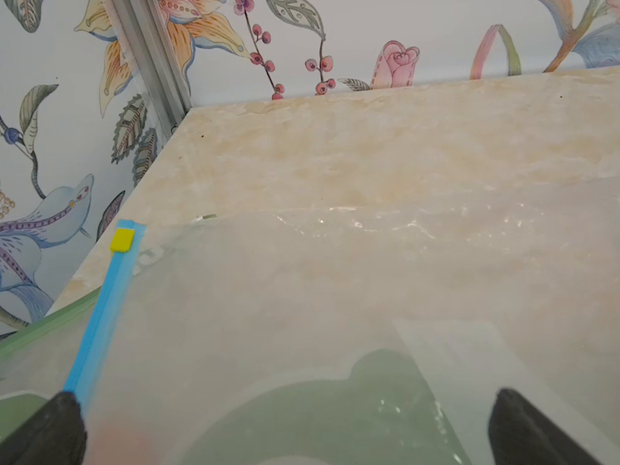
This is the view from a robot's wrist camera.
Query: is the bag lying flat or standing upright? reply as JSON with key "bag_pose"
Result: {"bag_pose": "lying flat"}
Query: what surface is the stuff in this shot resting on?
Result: beige, marble-look tabletop
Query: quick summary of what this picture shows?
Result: A clear plastic bag with a blue zip strip and a yellow slider lies on a beige mottled surface, with floral-patterned walls behind and two dark gripper tips at the bottom edge.
Query: Depth to the zip-top bag at (280, 308), please.
Result: roughly 26.3 cm
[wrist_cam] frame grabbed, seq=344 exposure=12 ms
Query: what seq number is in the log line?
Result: 344
